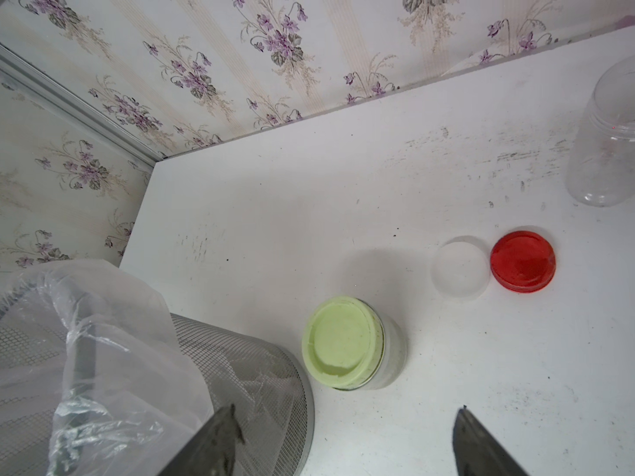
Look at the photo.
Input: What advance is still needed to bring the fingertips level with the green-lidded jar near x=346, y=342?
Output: Roughly 154 millimetres.
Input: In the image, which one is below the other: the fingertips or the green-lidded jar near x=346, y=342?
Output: The fingertips.
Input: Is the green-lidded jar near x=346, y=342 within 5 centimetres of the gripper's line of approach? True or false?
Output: False.
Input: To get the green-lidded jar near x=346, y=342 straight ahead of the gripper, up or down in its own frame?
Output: Down.
